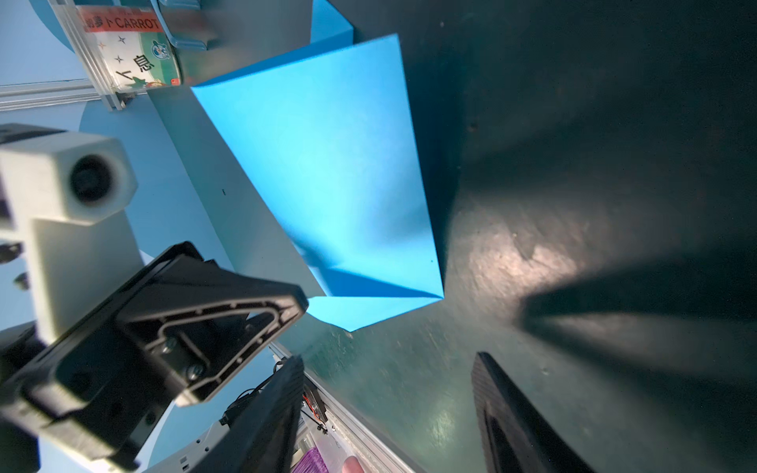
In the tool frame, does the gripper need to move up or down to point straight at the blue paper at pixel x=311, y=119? It's up.
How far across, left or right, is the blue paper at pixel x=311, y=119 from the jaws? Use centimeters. From here, 2.5 centimeters to the left.
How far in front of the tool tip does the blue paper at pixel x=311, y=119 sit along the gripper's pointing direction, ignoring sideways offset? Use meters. 0.045 meters more.
